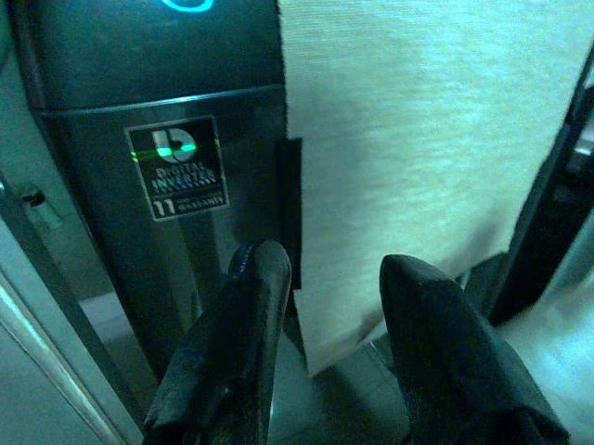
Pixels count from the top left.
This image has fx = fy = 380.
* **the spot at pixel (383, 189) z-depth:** 12 in
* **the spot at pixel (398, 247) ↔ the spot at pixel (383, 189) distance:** 3 in
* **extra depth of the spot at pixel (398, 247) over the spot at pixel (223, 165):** 5 in
